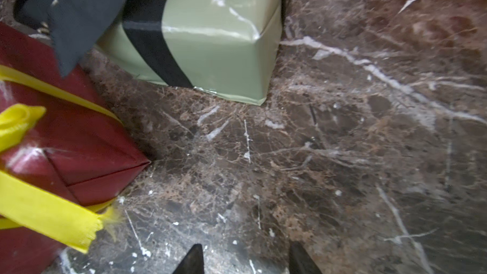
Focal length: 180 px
Query: left or right to line up w/ the dark red gift box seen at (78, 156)?
[a] left [b] right
Result: a
Query: How distant is the yellow ribbon seen at (63, 219) from the gripper fingertips?
[a] 154 mm [b] 236 mm [c] 101 mm
Result: c
Query: What's the distance from my viewpoint to the dark red gift box?
[a] 52 mm [b] 108 mm
Result: b
Query: image from the wrist: is it up or down to get on the dark red gift box
[a] up [b] down
Result: a
